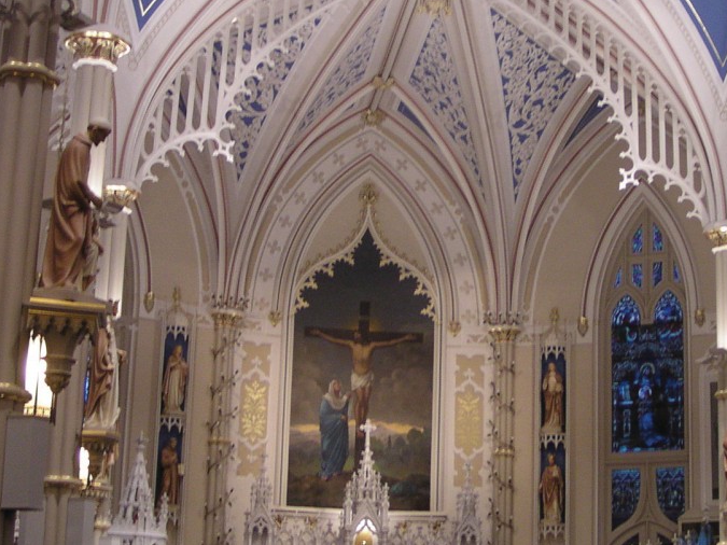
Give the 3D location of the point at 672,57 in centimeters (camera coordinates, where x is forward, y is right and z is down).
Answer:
(1872, 405, -282)

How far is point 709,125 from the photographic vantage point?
18.5 metres

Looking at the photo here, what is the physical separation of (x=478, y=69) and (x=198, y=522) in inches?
327

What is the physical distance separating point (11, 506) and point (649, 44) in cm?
1258

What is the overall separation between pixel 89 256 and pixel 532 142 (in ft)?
46.9

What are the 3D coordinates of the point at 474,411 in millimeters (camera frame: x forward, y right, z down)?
(24206, 1851, 2320)

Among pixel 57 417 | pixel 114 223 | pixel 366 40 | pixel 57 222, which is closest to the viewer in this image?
pixel 57 222

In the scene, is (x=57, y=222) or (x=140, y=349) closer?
(x=57, y=222)

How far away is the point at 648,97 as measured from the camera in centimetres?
1907

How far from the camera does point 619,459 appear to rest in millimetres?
23519

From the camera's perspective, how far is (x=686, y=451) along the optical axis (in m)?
22.8

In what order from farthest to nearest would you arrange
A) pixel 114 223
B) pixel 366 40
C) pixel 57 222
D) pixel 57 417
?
pixel 366 40
pixel 114 223
pixel 57 417
pixel 57 222

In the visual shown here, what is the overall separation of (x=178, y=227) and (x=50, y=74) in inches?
555

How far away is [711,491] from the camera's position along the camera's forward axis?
71.8ft

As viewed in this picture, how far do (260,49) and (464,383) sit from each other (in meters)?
7.92

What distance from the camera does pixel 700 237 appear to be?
23308 mm

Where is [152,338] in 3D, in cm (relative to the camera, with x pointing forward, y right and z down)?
(2324, -332, 104)

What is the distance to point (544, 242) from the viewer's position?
24.4 metres

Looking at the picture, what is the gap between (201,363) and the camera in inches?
925

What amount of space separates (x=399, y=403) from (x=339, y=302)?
78.6 inches

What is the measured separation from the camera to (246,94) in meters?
22.7

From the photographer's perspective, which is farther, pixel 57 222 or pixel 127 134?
pixel 127 134

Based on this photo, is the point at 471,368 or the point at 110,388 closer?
the point at 110,388
